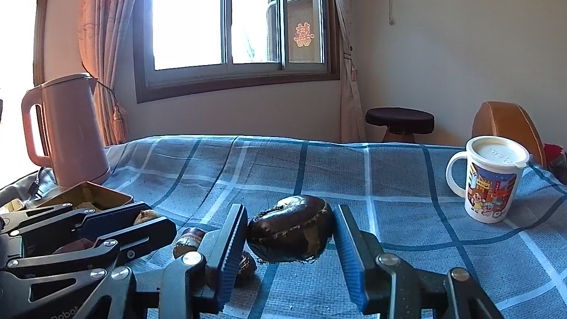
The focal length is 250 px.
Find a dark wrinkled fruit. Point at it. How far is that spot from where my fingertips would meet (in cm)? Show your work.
Where the fingertips would meet: pixel (290, 214), depth ≈ 12.9 cm
Dark wrinkled fruit: pixel (295, 230), depth ≈ 9.8 cm
Ahead = object depth − fingertip depth = 9.8 − 12.9 = -3.1 cm
Right of the fingertips ≈ 0.2 cm
Down from the fingertips ≈ -0.2 cm
Straight-line distance = √(ahead² + right² + down²) = √((-3.1)² + 0.2² + (-0.2)²) = 3.1 cm
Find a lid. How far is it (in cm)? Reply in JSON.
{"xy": [498, 151], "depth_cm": 25.3}
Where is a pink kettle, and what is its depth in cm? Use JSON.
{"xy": [76, 156], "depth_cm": 35.7}
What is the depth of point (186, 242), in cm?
21.5
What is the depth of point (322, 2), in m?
2.05
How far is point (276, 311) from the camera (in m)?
0.17
